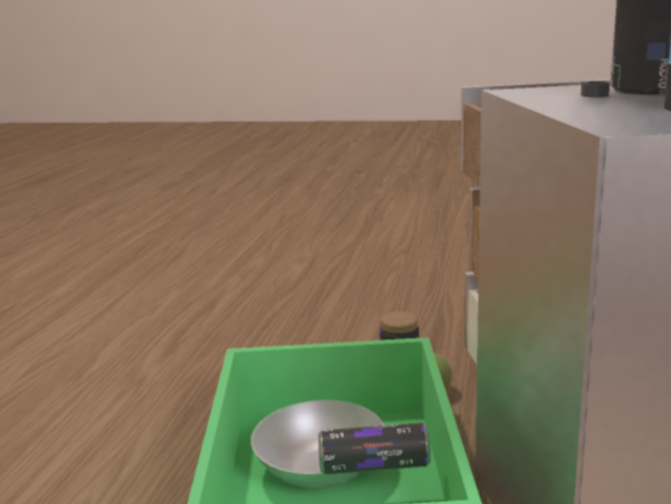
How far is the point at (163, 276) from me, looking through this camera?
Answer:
About 179.9 centimetres.
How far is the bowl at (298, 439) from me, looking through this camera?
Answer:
About 107.7 centimetres.
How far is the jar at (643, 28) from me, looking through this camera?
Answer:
About 74.8 centimetres.
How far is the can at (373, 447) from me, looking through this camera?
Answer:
About 90.1 centimetres.
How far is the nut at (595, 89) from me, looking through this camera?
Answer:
About 76.2 centimetres.
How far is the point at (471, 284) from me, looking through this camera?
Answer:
About 103.1 centimetres.
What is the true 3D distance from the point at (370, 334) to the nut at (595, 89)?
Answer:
About 77.4 centimetres.
